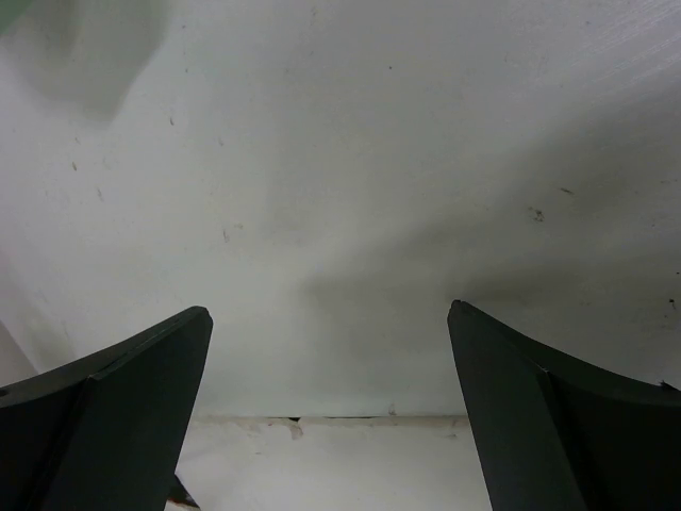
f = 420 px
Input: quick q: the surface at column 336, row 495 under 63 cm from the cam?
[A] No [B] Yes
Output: [B]
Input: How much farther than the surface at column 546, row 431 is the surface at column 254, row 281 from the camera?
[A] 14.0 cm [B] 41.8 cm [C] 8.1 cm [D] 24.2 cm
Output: [A]
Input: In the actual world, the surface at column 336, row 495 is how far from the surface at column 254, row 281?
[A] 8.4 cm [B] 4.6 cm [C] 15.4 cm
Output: [C]
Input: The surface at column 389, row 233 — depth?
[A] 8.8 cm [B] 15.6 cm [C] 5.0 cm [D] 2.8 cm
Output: [B]
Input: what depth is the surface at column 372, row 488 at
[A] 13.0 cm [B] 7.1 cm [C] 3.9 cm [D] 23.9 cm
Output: [D]
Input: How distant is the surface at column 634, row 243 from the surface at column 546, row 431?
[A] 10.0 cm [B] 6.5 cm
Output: [B]
